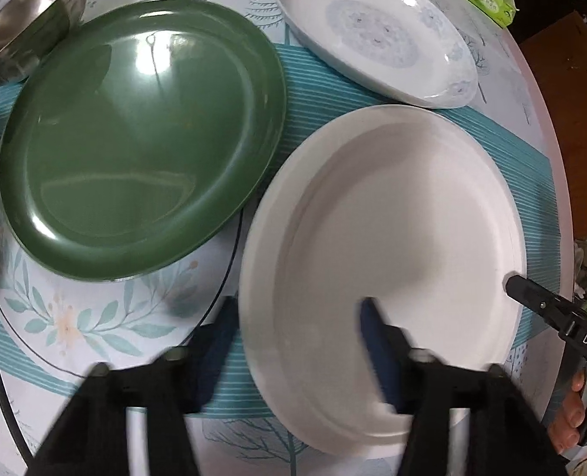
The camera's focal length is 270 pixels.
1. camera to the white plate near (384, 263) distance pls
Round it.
6 inches.
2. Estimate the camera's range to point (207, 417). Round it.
4 inches.
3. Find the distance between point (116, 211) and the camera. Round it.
4 inches.
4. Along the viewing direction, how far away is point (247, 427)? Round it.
5 inches.
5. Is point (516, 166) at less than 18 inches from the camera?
Yes.
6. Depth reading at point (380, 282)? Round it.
6 inches.
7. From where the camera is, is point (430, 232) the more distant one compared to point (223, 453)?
Yes.
